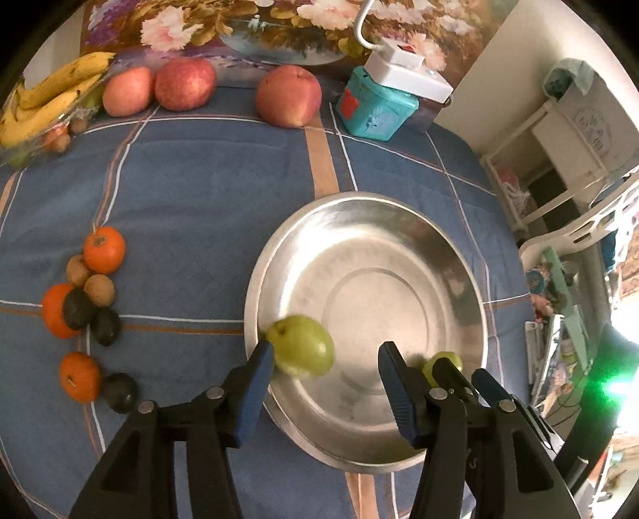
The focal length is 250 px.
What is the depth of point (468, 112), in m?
0.37
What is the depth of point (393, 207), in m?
0.22
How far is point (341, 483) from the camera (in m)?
0.15
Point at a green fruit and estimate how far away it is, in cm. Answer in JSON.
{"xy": [304, 350], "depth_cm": 13.0}
